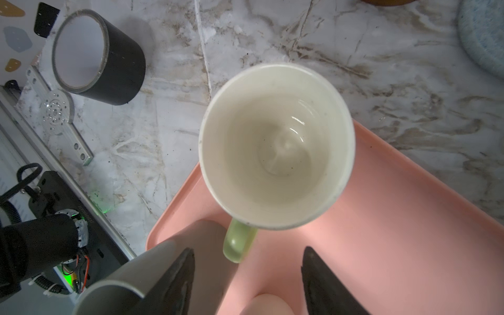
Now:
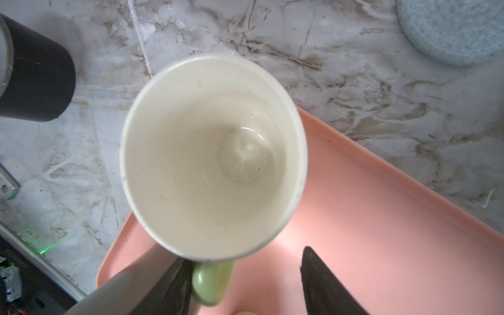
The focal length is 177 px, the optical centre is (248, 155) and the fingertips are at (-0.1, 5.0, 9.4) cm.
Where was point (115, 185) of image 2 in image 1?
[167, 164]
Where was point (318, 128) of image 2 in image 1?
[360, 133]
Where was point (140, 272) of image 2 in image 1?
[182, 242]
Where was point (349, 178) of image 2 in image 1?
[387, 185]
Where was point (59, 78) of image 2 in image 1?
[134, 70]
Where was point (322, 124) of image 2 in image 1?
[365, 130]
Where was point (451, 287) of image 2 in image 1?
out of view
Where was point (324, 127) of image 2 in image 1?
[366, 133]
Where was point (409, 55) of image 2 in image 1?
[467, 70]
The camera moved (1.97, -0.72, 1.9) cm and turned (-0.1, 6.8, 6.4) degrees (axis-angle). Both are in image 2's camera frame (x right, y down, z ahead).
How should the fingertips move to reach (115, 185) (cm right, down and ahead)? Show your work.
Same point in image 1: (167, 164)
Lens distortion: small
With the camera's turn undone = (167, 164) rotated by (0.1, -6.8, -6.4) degrees = (142, 175)
Disparity in x = 142 − 115 = 27 px
Pixels from centre = 142 − 248 = -106 px
Depth = (focal length × move right − pixels from centre × move ahead) / disparity = (177 × 1.97 − (-106) × 1.9) / 27 = (348.69 − (-201.4)) / 27 = 550.09 / 27 = 20.4 cm
Right of the camera ≈ -15.3 cm
Down from the camera ≈ 3.2 cm
From the fingertips = (right, down, depth) − fingertips = (-15.3, 3.2, 20.4) − (-0.1, 5.0, 9.4) = (-15.2, -1.8, 11.0) cm
Between the fingers? no
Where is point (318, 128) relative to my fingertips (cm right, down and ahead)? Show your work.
Same point in image 1: (360, 133)
Lens distortion: small
With the camera's turn undone = (360, 133) rotated by (0.1, -6.8, -6.4) degrees = (330, 124)
Disparity in x = 330 − 318 = 12 px
Pixels from centre = 330 − 248 = 82 px
Depth = (focal length × move right − pixels from centre × move ahead) / disparity = (177 × 1.97 − 82 × 1.9) / 12 = (348.69 − 155.8) / 12 = 192.89 / 12 = 16.1 cm
Right of the camera = (x − centre x) × depth / focal length = (318 − 248) × 16.1 / 177 = 6.4 cm
Down from the camera = (y − centre y) × depth / focal length = (128 − 155) × 16.1 / 177 = -2.5 cm
From the fingertips = (right, down, depth) − fingertips = (6.4, -2.5, 16.1) − (-0.1, 5.0, 9.4) = (6.5, -7.5, 6.7) cm
Between the fingers? no
